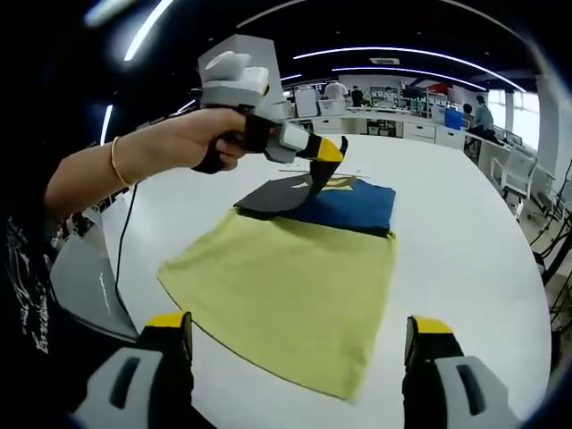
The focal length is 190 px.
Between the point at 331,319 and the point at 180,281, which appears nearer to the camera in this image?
the point at 331,319

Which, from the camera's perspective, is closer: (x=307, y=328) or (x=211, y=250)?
(x=307, y=328)

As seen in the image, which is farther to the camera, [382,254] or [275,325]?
[382,254]

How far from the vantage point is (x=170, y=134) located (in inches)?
5.04

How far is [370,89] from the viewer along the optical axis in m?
4.422

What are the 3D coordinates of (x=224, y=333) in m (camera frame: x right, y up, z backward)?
(-0.084, -0.126, -0.188)

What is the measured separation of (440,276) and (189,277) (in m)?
0.381

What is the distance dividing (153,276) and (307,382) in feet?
1.060

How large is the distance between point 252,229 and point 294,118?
7.930 ft

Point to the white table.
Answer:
(465,241)

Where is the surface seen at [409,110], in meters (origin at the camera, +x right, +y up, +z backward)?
(3.112, 3.194, -3.666)

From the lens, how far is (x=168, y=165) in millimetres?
146

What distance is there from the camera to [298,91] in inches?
76.58

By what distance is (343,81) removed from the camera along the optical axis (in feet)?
15.139

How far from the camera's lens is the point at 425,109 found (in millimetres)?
3360

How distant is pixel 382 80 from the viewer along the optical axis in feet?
13.309

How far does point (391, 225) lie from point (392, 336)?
19.5 cm

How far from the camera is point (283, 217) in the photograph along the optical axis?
0.361 meters
